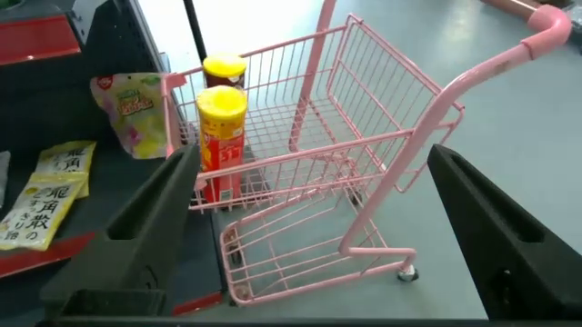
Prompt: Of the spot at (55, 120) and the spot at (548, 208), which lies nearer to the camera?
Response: the spot at (55, 120)

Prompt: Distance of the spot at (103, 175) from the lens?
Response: 0.717 m

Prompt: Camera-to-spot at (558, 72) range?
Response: 1.933 m

